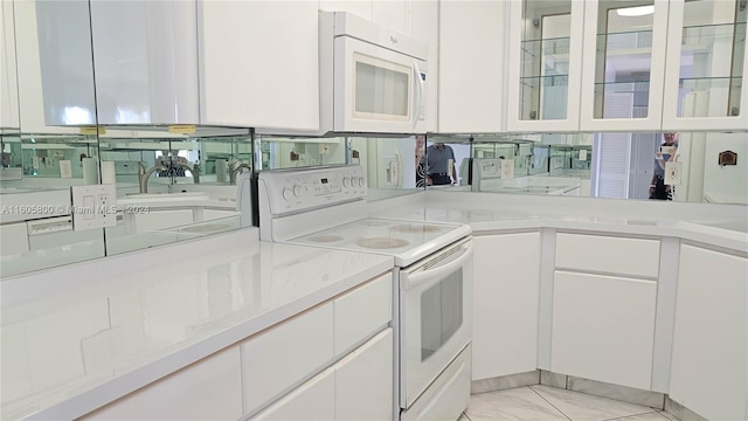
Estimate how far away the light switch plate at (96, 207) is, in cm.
133.2
